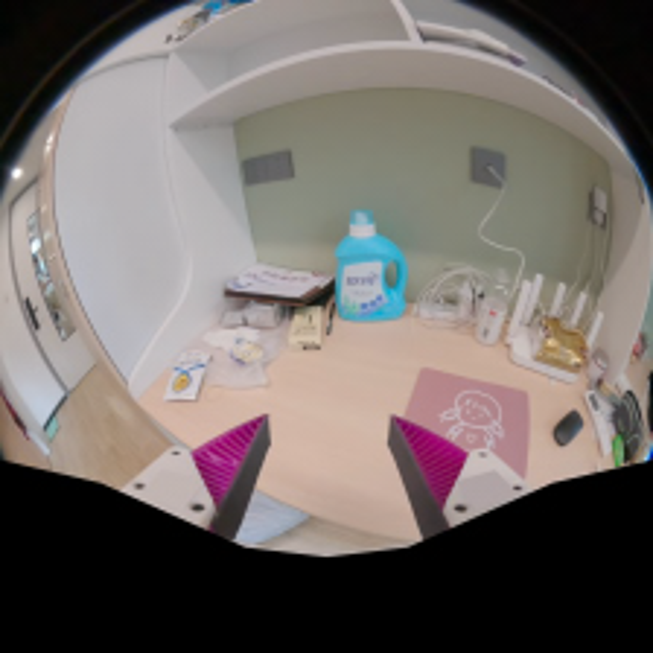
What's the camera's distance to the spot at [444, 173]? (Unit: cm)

47.5 cm

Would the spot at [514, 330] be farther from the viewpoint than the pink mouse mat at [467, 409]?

Yes

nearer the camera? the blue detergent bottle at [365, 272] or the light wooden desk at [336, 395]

The light wooden desk

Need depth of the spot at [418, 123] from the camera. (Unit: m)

0.422 m

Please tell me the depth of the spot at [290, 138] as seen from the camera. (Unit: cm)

55.3 cm

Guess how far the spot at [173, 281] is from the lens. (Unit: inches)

22.3 in

